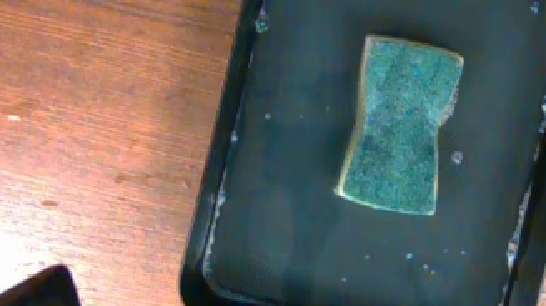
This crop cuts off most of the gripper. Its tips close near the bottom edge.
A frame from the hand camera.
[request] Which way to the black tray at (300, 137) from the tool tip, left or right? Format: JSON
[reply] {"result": "left"}
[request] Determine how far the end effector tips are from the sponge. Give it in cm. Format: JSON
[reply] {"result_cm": 21.0}
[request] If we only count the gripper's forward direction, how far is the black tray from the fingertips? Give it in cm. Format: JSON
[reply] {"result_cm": 20.5}
